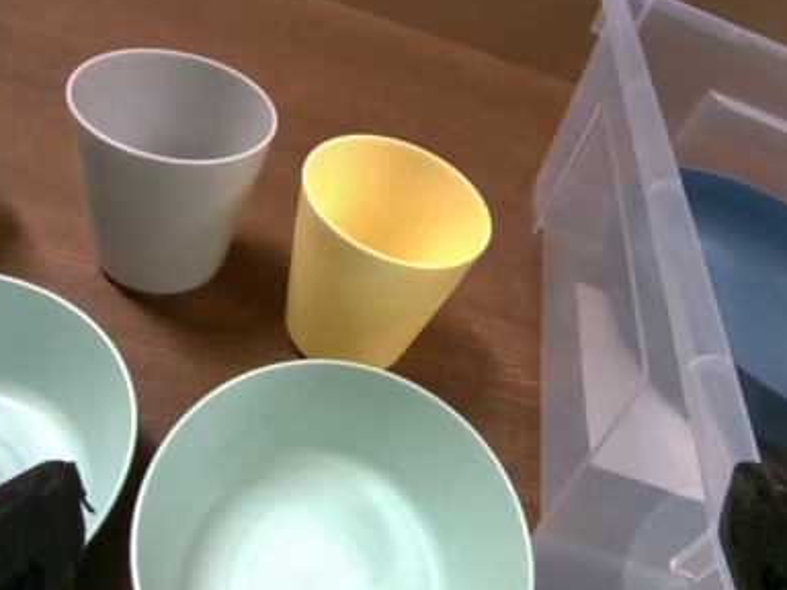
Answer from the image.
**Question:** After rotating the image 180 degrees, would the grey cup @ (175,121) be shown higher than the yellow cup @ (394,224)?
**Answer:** no

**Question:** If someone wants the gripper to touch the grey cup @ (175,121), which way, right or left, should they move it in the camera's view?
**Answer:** left

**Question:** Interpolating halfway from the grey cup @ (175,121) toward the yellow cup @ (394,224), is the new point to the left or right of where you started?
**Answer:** right

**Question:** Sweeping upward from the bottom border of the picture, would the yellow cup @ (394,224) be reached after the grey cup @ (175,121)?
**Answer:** no

